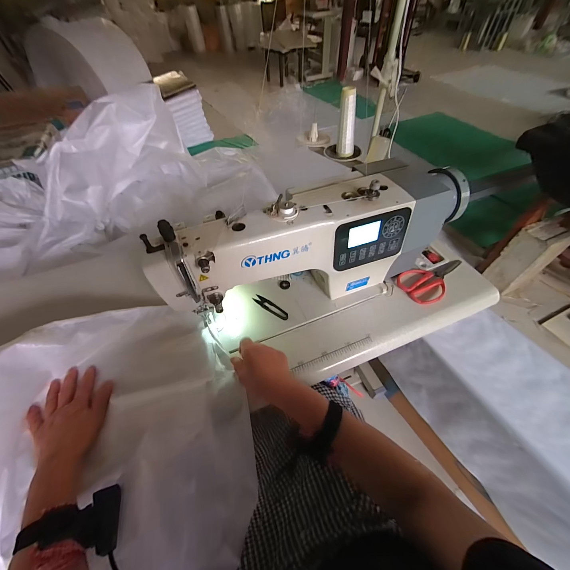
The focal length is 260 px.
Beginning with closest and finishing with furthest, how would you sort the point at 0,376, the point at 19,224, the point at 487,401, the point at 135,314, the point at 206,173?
the point at 0,376 → the point at 135,314 → the point at 487,401 → the point at 19,224 → the point at 206,173

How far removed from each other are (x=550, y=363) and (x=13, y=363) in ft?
3.919

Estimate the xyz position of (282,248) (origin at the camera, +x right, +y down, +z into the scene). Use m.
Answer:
(-0.004, -0.060, 0.425)

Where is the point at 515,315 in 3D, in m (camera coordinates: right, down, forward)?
(1.248, 0.163, 1.397)

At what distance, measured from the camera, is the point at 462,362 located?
2.349 ft

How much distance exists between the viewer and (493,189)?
1.465 meters

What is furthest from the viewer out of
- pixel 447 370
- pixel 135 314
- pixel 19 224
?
pixel 19 224

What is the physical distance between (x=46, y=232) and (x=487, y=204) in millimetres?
2203

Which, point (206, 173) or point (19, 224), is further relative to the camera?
point (206, 173)

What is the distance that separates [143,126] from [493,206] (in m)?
1.857

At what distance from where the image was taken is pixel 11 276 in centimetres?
86.0

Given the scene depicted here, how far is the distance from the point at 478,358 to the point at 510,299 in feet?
3.505

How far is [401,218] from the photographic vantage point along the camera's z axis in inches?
18.35

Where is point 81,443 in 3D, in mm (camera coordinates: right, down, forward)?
(-322, 251, 408)

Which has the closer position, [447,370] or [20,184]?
[447,370]

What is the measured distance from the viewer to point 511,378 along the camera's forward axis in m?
0.683

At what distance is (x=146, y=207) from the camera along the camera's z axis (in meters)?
1.026

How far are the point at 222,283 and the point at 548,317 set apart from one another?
1.756m

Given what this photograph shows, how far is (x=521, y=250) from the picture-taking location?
4.271 ft

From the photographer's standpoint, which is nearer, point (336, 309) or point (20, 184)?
point (336, 309)

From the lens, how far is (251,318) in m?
0.578

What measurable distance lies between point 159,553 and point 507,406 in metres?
0.797

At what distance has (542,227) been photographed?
128.2cm
